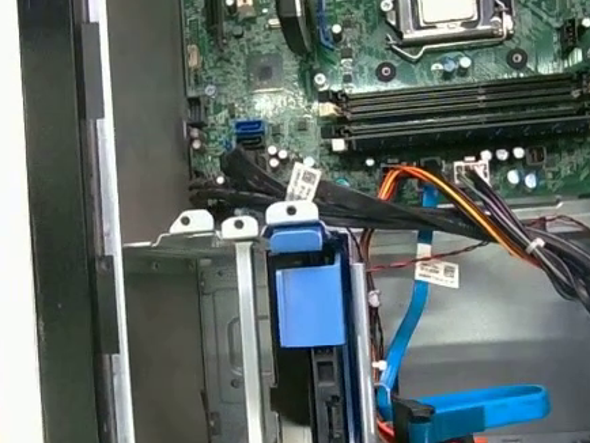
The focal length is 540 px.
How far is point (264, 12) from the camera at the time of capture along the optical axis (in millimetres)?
339

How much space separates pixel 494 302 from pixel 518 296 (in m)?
0.015

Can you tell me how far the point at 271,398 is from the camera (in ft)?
0.595

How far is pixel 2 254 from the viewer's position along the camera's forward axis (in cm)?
37.0

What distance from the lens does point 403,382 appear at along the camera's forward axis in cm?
32.7

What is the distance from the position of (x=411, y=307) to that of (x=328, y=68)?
155mm

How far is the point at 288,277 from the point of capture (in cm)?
18.0

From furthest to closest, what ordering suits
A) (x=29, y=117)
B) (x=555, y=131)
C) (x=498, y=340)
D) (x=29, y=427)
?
(x=29, y=427) → (x=498, y=340) → (x=555, y=131) → (x=29, y=117)

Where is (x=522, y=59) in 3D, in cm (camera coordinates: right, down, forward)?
(13.3, -9.4, 31.6)

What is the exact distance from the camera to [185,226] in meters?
0.185

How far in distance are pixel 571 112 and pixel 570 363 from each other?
0.148m

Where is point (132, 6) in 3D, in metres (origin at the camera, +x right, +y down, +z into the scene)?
(-0.075, -0.099, 0.259)

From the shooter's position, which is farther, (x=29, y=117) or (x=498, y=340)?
(x=498, y=340)

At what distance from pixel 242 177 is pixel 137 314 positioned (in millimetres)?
87

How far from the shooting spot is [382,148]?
0.319 m

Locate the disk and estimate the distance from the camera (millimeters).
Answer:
[311,320], 177 millimeters

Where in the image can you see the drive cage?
[235,340]

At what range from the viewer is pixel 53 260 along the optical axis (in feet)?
0.567

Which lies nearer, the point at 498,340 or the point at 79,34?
the point at 79,34
